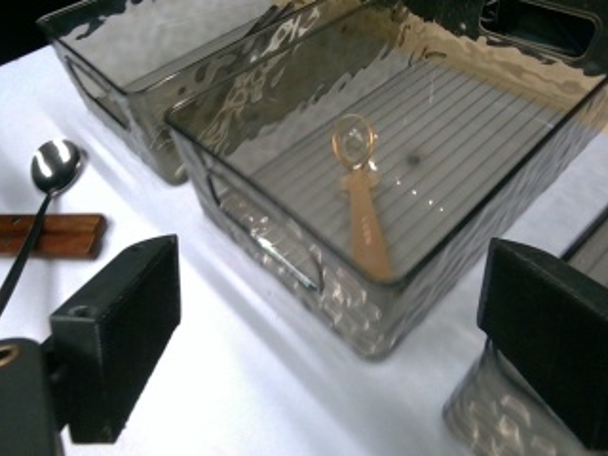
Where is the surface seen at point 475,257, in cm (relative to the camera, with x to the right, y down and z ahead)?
(9.0, 1.5, 22.0)

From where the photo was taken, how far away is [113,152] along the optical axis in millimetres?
319

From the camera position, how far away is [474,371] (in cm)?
14.2

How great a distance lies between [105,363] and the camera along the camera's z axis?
63mm

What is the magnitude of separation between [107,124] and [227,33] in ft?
0.550

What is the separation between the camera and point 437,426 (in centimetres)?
18.1

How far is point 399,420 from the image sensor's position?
0.184 m

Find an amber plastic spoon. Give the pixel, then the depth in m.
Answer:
(361, 204), 0.258 m

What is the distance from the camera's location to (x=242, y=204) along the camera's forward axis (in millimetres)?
200

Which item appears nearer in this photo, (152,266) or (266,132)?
(152,266)

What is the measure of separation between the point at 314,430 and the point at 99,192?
0.719ft

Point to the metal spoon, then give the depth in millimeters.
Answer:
(29, 236), 252 millimeters

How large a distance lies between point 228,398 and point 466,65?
31.3cm

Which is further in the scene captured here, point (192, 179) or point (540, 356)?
point (192, 179)

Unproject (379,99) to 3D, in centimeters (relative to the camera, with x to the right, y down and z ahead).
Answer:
(5.9, -10.2, 33.0)

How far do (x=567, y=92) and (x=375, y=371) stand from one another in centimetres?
24.9

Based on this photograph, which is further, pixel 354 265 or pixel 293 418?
pixel 293 418

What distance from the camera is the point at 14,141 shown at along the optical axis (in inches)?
13.35

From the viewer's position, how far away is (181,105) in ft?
0.726
